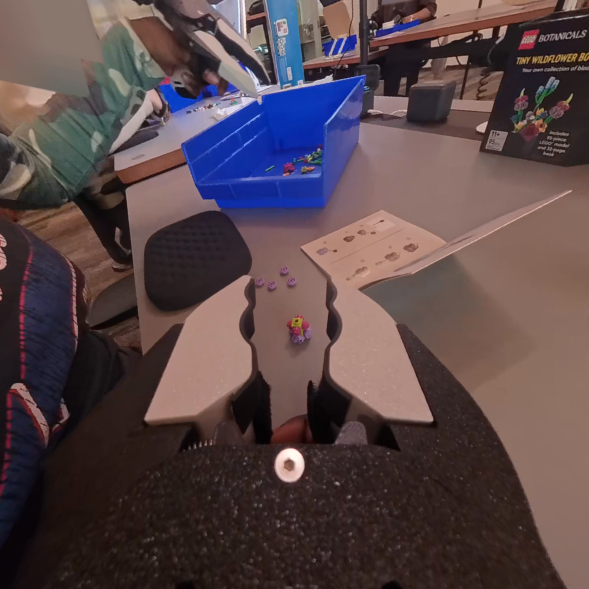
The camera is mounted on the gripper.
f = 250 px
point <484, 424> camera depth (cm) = 6.2
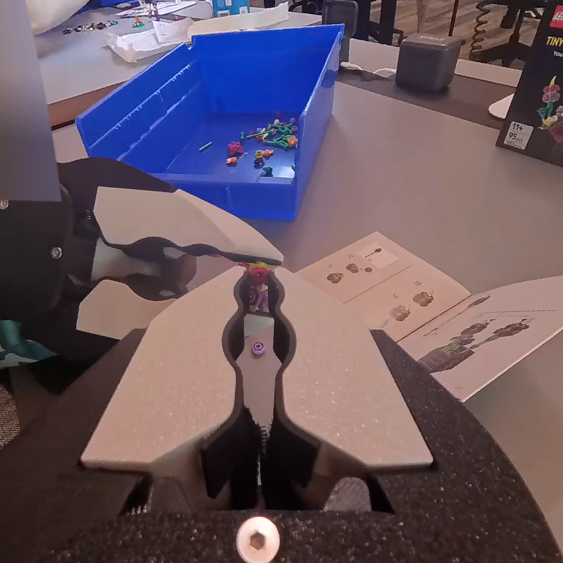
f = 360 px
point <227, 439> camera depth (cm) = 6.9
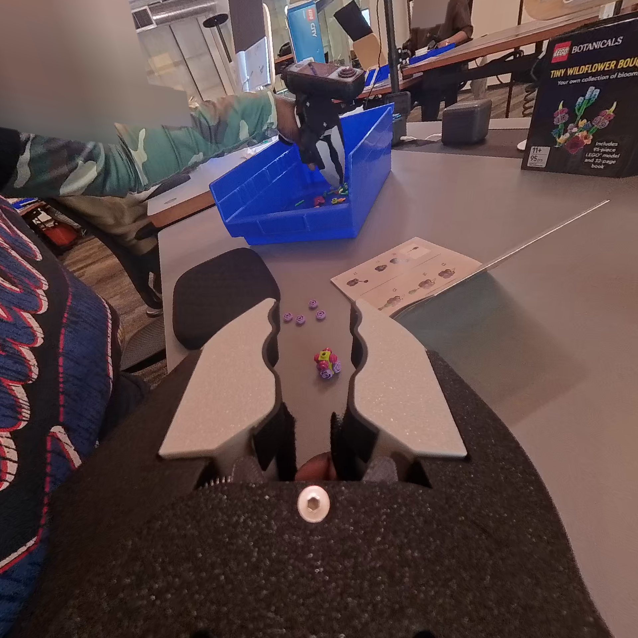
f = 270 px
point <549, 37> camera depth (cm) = 118.1
